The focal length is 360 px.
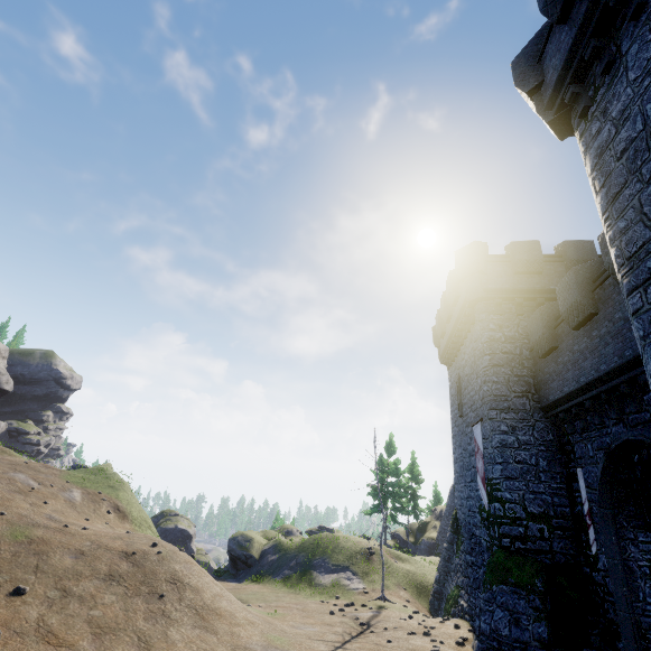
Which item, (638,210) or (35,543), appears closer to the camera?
(638,210)

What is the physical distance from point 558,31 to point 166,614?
1994 centimetres

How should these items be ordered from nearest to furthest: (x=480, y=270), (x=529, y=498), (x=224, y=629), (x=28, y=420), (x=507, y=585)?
(x=224, y=629), (x=507, y=585), (x=529, y=498), (x=480, y=270), (x=28, y=420)

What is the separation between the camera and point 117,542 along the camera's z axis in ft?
46.8

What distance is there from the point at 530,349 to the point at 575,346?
13.0ft

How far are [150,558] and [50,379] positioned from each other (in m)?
76.8

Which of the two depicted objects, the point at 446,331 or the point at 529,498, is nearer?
the point at 529,498

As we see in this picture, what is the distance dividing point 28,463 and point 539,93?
3087cm

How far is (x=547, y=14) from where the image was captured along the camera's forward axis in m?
8.76

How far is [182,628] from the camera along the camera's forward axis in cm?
1100

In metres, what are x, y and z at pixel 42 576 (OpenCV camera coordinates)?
(-8.60, 7.65, 11.26)

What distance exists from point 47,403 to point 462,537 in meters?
85.1

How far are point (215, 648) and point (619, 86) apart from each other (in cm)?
1742

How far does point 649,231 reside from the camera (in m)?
6.35

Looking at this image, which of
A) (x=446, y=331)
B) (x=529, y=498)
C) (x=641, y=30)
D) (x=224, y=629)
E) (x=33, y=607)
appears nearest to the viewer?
(x=641, y=30)

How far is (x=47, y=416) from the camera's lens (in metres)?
74.7

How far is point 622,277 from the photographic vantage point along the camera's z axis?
7.07m

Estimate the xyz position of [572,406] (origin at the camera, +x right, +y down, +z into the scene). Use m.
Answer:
(9.39, 3.05, 13.34)

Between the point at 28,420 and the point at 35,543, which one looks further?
the point at 28,420

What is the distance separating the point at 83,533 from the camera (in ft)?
47.8

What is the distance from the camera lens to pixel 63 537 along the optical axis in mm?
13778

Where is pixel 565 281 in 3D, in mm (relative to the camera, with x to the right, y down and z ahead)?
(8761, -1593, 12769)

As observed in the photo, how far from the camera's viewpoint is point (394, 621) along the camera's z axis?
1575 cm
